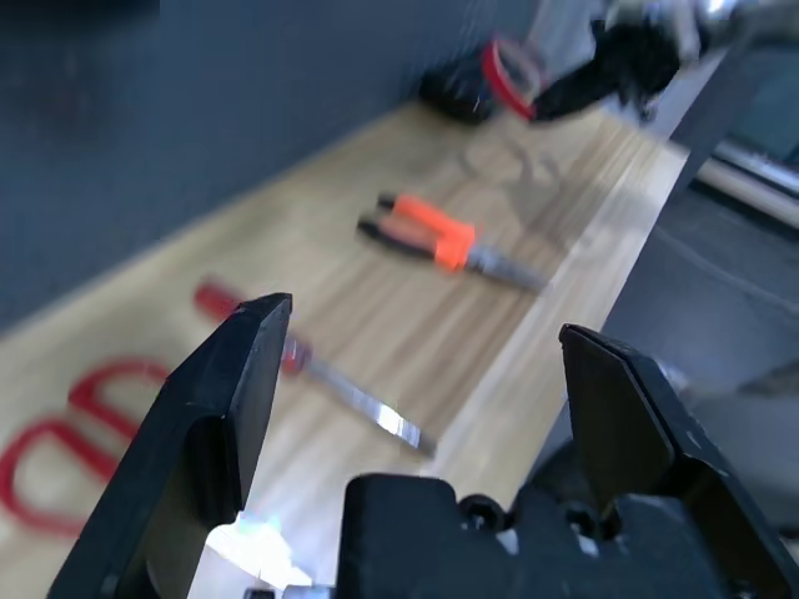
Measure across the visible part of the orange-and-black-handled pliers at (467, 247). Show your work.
Real size ~ 14.8 cm
Opposite edges: (376, 211), (542, 277)
Size in the image = sqrt((542 - 376)**2 + (277 - 211)**2) = 179 px
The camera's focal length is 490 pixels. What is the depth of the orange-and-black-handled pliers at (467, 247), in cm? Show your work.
Distance from the camera = focal length * real size / size in the image = 490 * 14.8 / 179 = 40.5 cm
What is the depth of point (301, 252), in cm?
38.0
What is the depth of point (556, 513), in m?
0.06
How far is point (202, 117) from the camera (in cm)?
32.7
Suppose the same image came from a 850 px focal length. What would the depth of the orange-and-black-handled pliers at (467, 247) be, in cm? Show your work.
Distance from the camera = focal length * real size / size in the image = 850 * 14.8 / 179 = 70.3 cm
